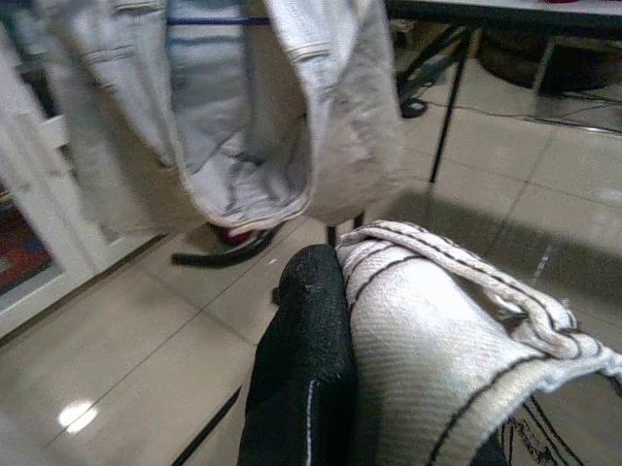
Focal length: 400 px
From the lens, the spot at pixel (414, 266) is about 7.0cm away.
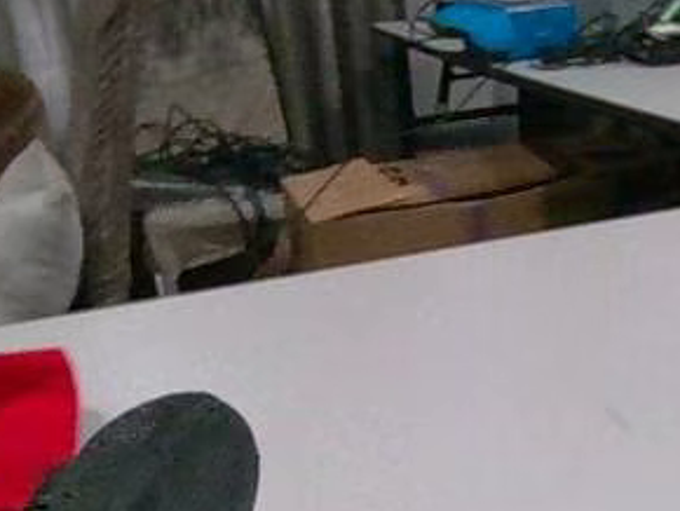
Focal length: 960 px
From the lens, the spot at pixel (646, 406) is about 44.4cm away.
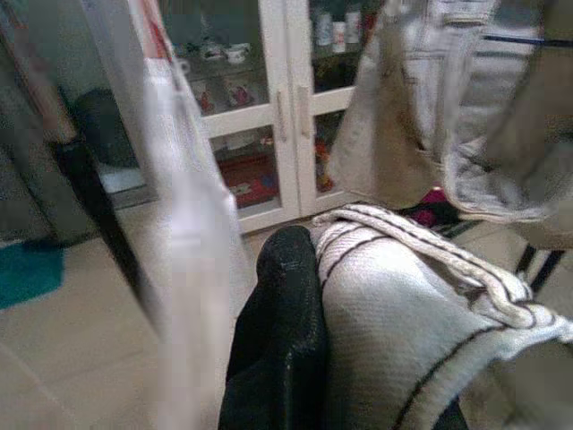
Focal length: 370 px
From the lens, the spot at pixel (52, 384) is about 91.3cm away.
